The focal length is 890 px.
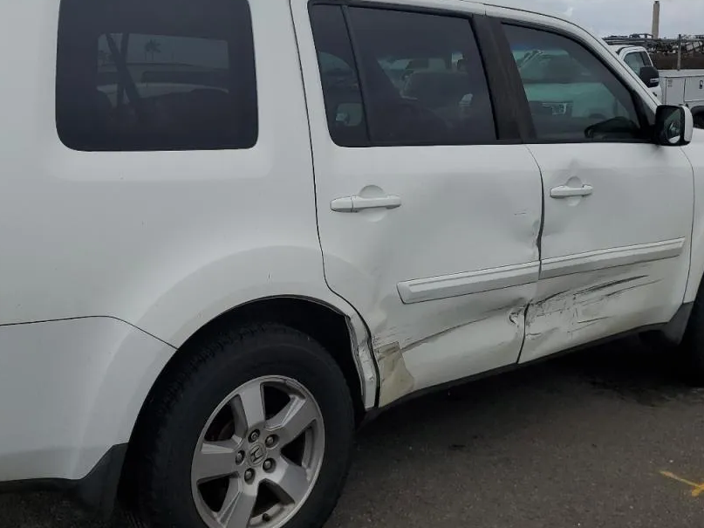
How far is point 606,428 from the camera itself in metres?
4.01

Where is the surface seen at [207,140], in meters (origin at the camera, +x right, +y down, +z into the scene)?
(-0.42, -0.35, 2.51)

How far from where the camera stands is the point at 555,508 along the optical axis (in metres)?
3.24

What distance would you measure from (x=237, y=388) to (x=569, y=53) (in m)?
2.18

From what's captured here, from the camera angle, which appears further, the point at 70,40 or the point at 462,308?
the point at 462,308

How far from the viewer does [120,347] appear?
2.27m

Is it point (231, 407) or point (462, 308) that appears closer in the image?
point (231, 407)

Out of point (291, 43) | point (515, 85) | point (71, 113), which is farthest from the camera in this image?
point (515, 85)

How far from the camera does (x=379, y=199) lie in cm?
285

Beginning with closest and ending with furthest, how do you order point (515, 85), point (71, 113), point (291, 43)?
1. point (71, 113)
2. point (291, 43)
3. point (515, 85)

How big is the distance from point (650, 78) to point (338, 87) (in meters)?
12.6

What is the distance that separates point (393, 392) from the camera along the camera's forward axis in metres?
3.08

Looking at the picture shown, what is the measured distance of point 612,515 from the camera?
10.5 ft

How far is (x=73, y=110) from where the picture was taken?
2.25m

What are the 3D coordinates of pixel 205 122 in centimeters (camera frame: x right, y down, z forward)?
(-42, -41, 253)

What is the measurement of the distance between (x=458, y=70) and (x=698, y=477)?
5.91 ft

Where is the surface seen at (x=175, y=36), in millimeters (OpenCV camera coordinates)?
(-507, -657, 2504)

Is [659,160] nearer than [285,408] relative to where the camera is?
No

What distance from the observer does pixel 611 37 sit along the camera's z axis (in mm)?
22627

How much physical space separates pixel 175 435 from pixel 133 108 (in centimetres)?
91

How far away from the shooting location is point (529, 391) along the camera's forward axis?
4.47 metres

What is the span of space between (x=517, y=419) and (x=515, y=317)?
82cm
